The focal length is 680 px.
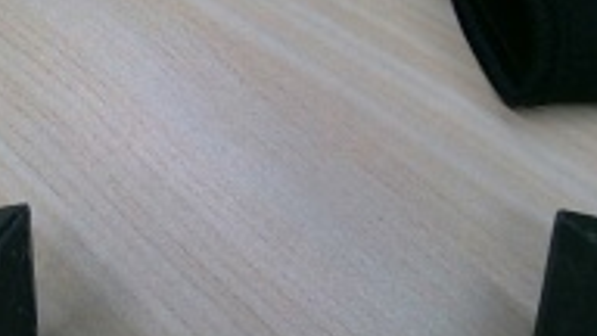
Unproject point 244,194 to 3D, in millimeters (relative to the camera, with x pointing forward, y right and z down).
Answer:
(117, -10, 5)

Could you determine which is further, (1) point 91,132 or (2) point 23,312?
(1) point 91,132

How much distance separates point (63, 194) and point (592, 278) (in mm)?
81

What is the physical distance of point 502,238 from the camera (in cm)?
11.8

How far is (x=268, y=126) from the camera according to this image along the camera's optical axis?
0.125m

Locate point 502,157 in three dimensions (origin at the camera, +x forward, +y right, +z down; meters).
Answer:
(0.127, 0.036, -0.002)

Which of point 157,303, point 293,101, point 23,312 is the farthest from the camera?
point 293,101

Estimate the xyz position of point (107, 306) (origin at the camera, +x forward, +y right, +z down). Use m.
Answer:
(0.104, -0.031, 0.022)

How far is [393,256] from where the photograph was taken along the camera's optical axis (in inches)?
4.50

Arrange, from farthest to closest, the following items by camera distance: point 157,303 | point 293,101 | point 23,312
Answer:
point 293,101
point 157,303
point 23,312

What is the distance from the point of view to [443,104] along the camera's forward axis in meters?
0.131

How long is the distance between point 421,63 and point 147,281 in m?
0.068

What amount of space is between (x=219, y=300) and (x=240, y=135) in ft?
0.105

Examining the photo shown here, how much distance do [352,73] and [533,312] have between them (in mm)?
54

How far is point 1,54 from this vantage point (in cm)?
12.8

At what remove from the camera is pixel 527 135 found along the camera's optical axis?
0.425ft

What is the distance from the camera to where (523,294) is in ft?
0.372

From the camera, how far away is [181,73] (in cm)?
13.0

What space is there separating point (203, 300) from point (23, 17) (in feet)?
0.233

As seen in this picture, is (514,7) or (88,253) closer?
(88,253)

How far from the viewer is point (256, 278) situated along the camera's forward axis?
0.109 m
